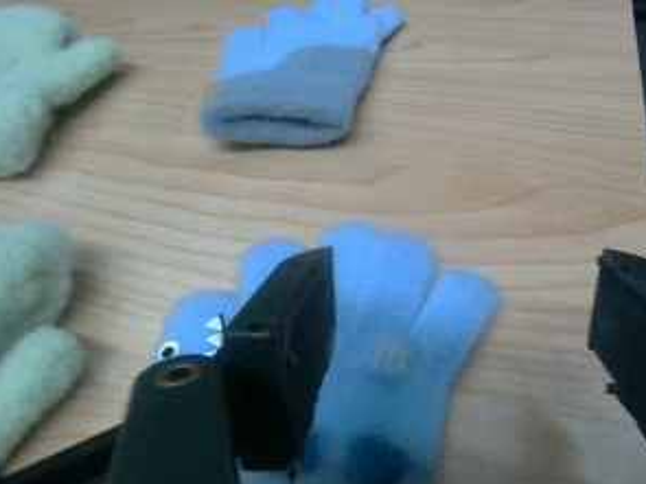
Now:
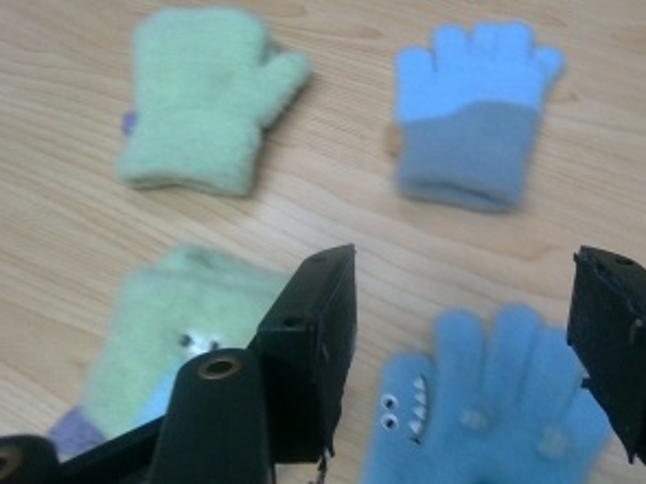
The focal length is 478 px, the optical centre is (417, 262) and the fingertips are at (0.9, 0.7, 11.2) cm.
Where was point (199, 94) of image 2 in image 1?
out of view
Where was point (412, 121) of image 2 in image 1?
[233, 77]
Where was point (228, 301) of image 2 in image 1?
out of view
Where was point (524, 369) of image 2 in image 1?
[355, 280]
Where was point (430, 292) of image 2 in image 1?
[243, 232]
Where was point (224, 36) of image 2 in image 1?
[14, 26]
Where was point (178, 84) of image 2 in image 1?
out of view
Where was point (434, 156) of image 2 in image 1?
[245, 90]
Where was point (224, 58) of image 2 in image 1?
[11, 45]
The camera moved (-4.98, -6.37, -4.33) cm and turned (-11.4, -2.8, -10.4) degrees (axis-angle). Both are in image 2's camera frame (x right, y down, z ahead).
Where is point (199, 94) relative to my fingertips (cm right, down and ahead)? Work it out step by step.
Match in image 1: out of view, so can't triangulate
Depth ≈ 22.2 cm
Right of the camera = (x - centre x) × depth / focal length = (199 - 417) × 22.2 / 478 = -10.1 cm
Down from the camera = (y - centre y) × depth / focal length = (94 - 262) × 22.2 / 478 = -7.8 cm
From the fingertips = (right, down, depth) - fingertips = (-10.1, -7.8, 22.2) - (0.9, 0.7, 11.2) = (-11.0, -8.5, 11.0) cm
Between the fingers? no
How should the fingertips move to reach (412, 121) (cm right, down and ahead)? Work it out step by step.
Match in image 1: (233, 77)
Lens distortion: small
With the camera's turn undone = (233, 77) rotated by (11.4, 2.8, 10.4) degrees = (289, -71)
Disparity in y = -71 - 121 = -192 px
Pixels from centre = -71 - 262 = -333 px
Depth = (focal length × move down - pixels from centre × move ahead) / disparity = (478 × (-6.37) - (-333) × (-4.33)) / (-192) = (-3044.86 - 1441.89) / (-192) = -4486.75 / (-192) = 23.4 cm
Right of the camera = (x - centre x) × depth / focal length = (412 - 417) × 23.4 / 478 = -0.2 cm
Down from the camera = (y - centre y) × depth / focal length = (121 - 262) × 23.4 / 478 = -6.9 cm
From the fingertips = (right, down, depth) - fingertips = (-0.2, -6.9, 23.4) - (0.9, 0.7, 11.2) = (-1.1, -7.6, 12.2) cm
Between the fingers? no
